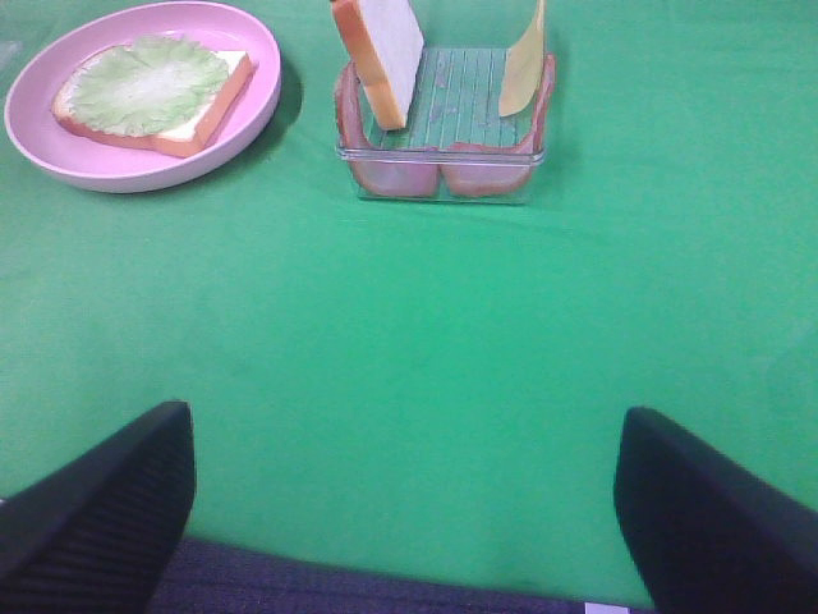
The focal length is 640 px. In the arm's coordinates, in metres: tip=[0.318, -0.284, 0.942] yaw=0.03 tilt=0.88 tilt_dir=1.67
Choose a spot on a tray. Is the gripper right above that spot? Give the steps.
Tray: pixel (441, 174)
Spot straight below the gripper: (432, 568)
Error right in the image: about 0.011 m
Error up in the image: about 0.238 m
Image right, in the arm's axes = (cos(yaw), sin(yaw)) = (cos(0.03), sin(0.03)) = (1.000, 0.030)
Image up, in the arm's axes = (-sin(yaw), cos(yaw)) = (-0.030, 1.000)
Move = error right * image right + error up * image up = 0.011 * (1.000, 0.030) + 0.238 * (-0.030, 1.000) = (0.004, 0.238) m
Goal = tip + move = (0.318, -0.284) + (0.004, 0.238) = (0.322, -0.046) m
Length of the move = sqrt(0.004^2 + 0.238^2) = 0.238 m
Lined up (within 0.02 m)? 0.238 >= 0.02, so no
